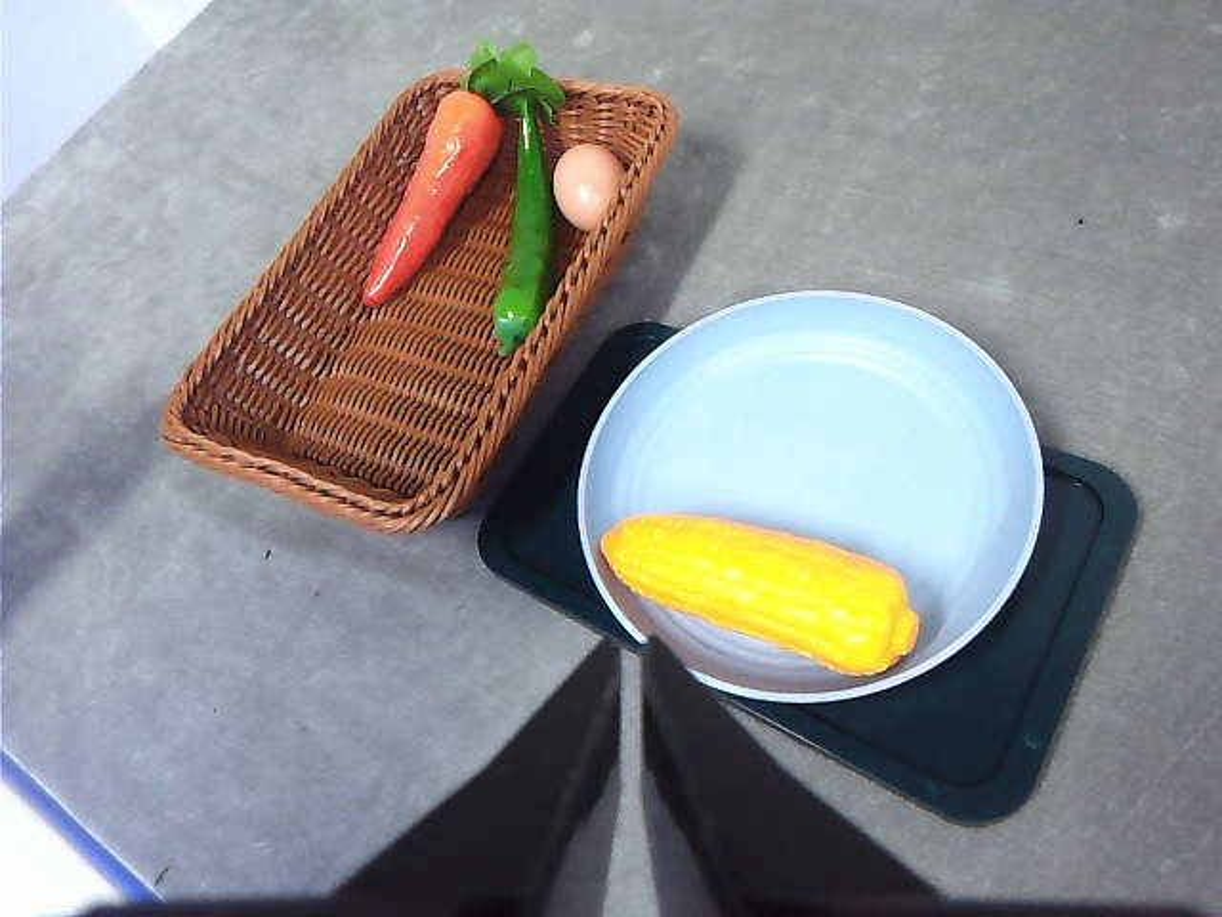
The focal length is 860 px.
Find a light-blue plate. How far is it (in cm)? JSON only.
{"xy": [842, 419], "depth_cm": 41.0}
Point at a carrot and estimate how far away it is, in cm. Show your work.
Position in the image: (464, 132)
Endpoints: (397, 291), (480, 96)
Size in the image = sqrt((480 - 397)^2 + (291 - 96)^2) = 212 px
Physical size: about 12.4 cm
Depth = focal length * physical size / size in the image = 860 * 12.4 / 212 = 50.3 cm
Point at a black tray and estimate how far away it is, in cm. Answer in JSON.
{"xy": [957, 740], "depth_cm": 33.2}
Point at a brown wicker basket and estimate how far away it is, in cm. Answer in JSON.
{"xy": [375, 415], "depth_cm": 48.2}
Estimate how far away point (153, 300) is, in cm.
60.5
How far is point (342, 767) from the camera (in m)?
0.394
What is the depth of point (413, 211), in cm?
50.8
